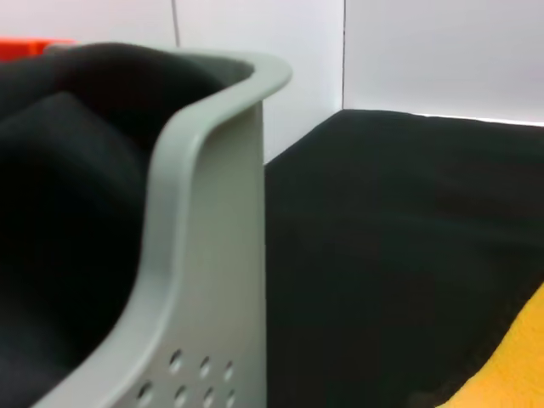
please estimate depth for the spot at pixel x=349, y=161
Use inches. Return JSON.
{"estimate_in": 25.3}
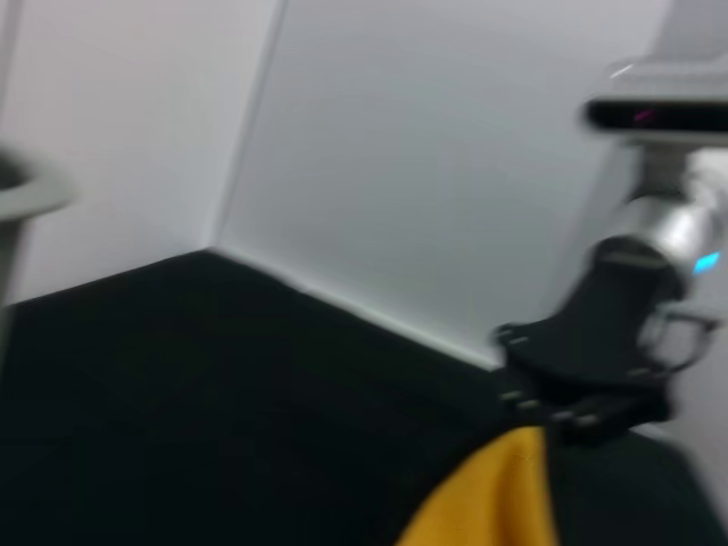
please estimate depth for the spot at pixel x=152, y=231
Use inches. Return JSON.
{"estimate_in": 27.6}
